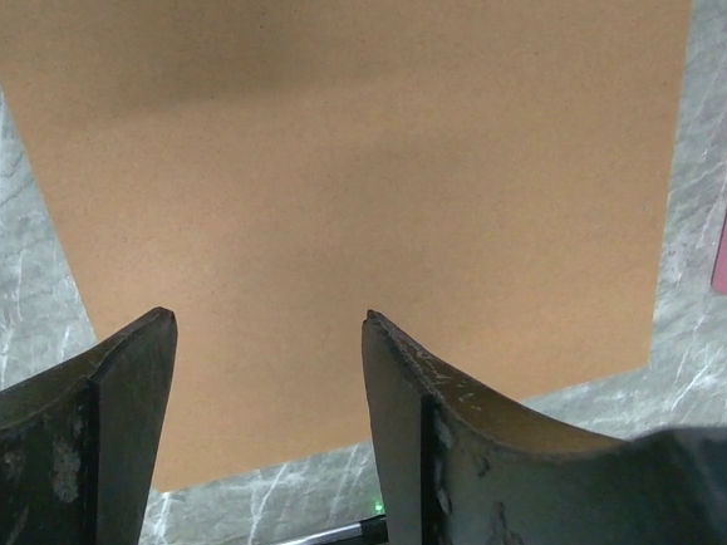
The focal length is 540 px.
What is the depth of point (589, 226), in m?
0.286
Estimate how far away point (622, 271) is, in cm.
30.0
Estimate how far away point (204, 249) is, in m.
0.258
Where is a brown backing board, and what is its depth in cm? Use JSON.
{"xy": [343, 132], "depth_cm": 24.6}
